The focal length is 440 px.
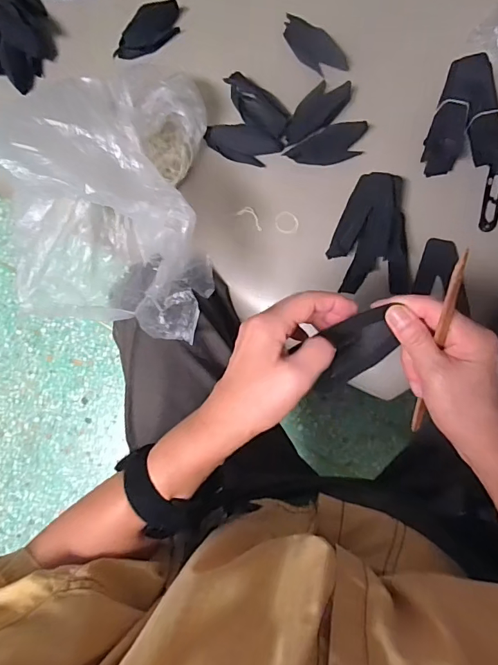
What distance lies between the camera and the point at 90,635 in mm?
260

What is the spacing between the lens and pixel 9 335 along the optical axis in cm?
99.9

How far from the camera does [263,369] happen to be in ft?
0.990

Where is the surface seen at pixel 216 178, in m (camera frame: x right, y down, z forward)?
(-0.043, -0.206, 0.580)

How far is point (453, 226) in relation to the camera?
54.0 centimetres

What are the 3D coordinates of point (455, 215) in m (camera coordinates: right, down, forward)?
(0.262, -0.148, 0.541)

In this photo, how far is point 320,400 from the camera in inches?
35.62

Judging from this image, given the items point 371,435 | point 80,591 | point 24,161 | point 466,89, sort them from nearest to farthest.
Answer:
1. point 80,591
2. point 24,161
3. point 466,89
4. point 371,435

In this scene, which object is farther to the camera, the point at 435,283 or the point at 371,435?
the point at 371,435

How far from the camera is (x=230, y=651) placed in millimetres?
235

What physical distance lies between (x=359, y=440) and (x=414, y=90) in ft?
2.080

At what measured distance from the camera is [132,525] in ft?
1.033

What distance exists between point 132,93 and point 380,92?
31.8 cm

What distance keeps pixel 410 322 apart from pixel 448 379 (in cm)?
4.8

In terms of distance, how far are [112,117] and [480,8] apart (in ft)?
1.622

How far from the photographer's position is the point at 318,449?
90.3cm

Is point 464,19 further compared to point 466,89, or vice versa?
point 464,19

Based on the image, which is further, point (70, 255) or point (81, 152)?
point (70, 255)

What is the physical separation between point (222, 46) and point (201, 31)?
0.122 ft

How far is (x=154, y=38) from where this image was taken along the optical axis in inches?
23.72

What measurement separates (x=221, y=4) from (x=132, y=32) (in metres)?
0.136

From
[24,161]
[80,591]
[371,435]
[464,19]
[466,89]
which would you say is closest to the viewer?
[80,591]

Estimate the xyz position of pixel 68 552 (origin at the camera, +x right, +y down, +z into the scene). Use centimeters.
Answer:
(-12.1, 14.7, 30.7)
